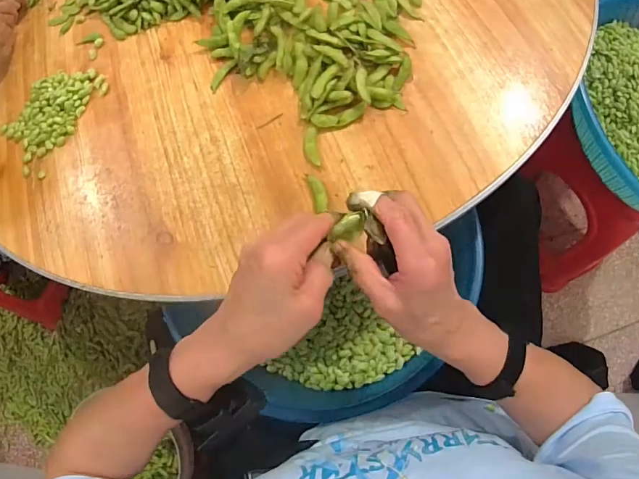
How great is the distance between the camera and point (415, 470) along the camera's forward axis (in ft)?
0.914

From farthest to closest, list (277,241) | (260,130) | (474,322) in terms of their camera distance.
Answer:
(260,130)
(474,322)
(277,241)

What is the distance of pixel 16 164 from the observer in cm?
46.6

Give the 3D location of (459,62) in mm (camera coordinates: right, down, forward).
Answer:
(154, -185, 434)

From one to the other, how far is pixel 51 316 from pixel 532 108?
1.315m

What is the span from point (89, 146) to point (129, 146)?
56mm

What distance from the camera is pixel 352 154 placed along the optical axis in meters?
0.428

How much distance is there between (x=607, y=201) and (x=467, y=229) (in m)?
0.376

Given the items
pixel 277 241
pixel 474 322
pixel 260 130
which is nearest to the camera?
pixel 277 241

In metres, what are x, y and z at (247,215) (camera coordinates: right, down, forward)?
(-0.069, -0.023, 0.426)

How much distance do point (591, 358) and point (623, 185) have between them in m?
0.642

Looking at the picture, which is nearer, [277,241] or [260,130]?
[277,241]

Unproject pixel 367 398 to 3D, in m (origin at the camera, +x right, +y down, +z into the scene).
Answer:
(0.062, 0.197, 0.527)

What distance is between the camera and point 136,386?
1.010ft

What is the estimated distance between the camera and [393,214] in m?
0.311

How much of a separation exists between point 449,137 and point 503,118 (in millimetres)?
64

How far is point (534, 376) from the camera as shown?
0.332 meters

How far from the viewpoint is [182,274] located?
41.8 centimetres

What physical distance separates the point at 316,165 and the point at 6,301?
1.289m

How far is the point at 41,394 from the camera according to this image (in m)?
1.108

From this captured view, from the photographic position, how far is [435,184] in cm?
41.4
